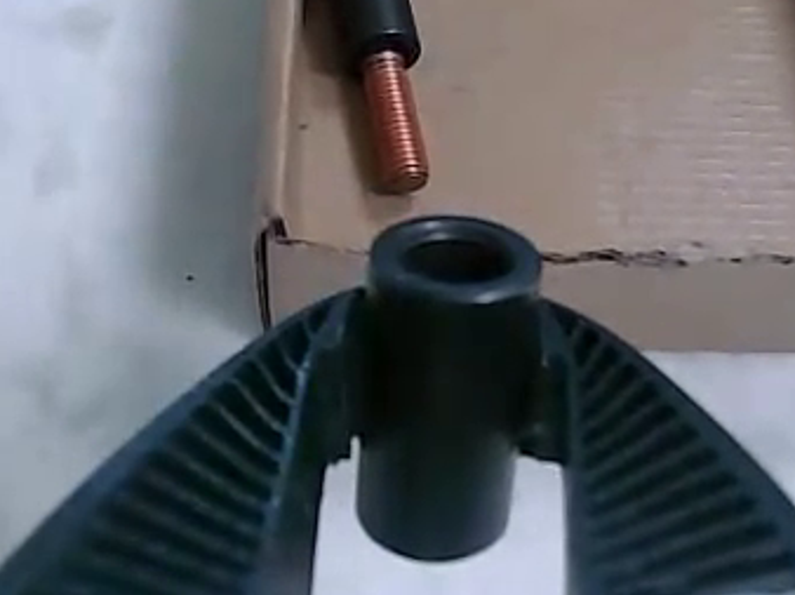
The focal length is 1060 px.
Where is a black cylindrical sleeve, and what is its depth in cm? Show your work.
Location: (450, 396)
Edges: (447, 561), (456, 218)
Apparent size = sqrt((456 - 447)**2 + (561 - 218)**2) = 343 px
Physical size ~ 4.4 cm
Depth = focal length * physical size / apparent size = 1060 * 4.4 / 343 = 13.6 cm
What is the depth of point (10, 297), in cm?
21.2
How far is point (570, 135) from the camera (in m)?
0.25
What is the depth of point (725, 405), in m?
0.22
